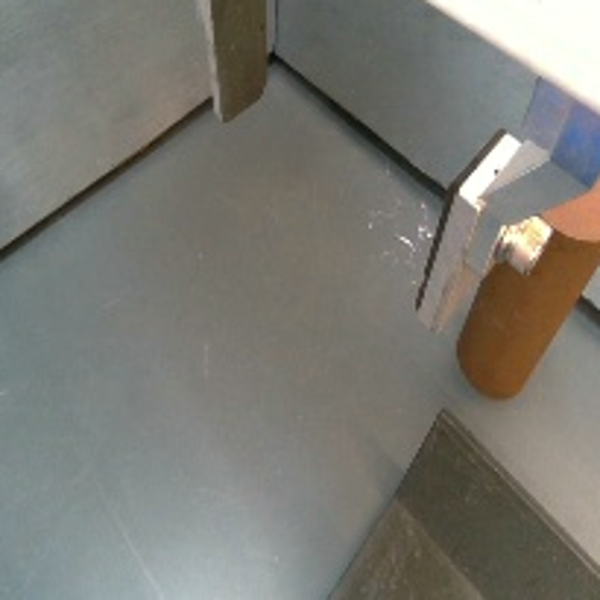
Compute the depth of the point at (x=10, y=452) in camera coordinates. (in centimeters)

About 23.8 centimeters

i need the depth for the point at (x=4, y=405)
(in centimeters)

About 25.0 centimeters

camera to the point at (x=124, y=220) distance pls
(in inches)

About 12.2 inches

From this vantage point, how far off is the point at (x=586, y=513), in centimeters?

About 22.7 centimeters

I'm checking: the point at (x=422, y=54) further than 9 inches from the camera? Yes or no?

Yes

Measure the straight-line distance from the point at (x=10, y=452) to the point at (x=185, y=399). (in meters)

About 0.091 meters

